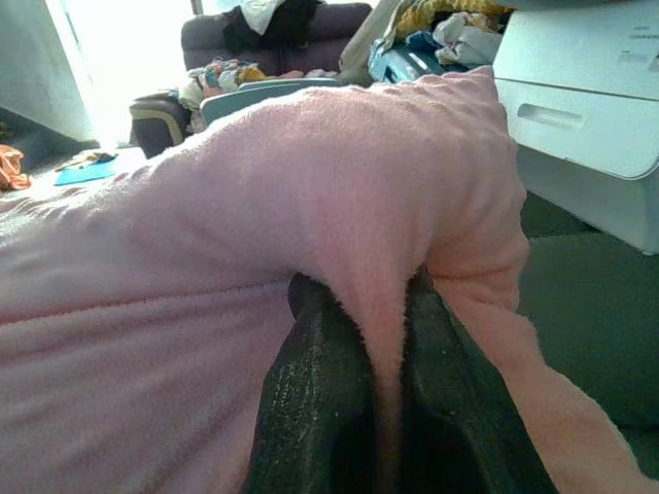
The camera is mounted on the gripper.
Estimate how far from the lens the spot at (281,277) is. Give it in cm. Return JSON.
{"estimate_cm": 9.4}
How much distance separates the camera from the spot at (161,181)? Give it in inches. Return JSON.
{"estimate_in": 4.1}
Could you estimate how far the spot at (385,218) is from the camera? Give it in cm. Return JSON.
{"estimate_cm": 7.0}
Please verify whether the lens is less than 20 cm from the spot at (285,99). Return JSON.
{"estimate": true}
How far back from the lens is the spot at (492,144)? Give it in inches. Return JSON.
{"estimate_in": 4.9}
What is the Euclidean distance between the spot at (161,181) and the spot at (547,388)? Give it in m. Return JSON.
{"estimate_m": 0.111}
